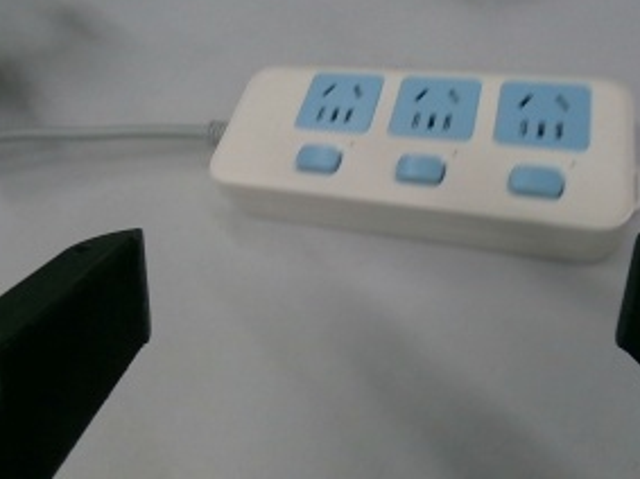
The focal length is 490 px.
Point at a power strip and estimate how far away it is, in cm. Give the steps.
Pixel: (473, 159)
Edges: (218, 151), (638, 172)
Size in the image = sqrt((638 - 218)**2 + (172 - 151)**2) = 421 px
Actual size ~ 16.6 cm
Distance = focal length * actual size / size in the image = 490 * 16.6 / 421 = 19.3 cm
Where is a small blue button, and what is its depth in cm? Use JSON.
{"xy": [421, 168], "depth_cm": 18.9}
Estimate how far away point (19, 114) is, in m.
0.32
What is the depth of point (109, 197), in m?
0.26
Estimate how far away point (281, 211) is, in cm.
21.8
